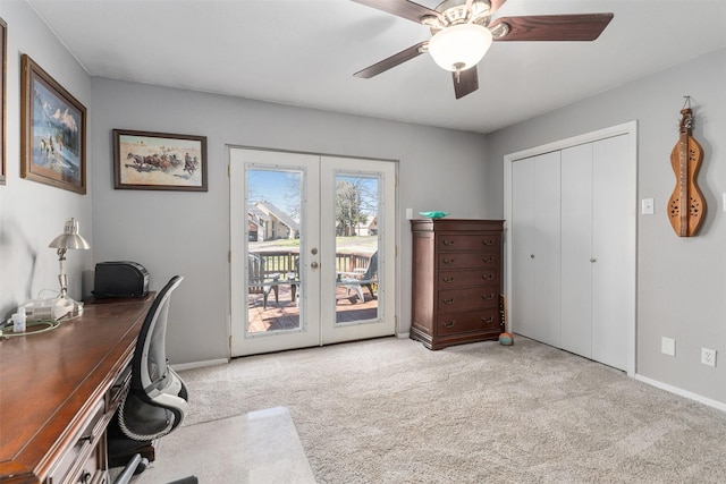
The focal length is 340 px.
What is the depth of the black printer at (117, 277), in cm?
235.2
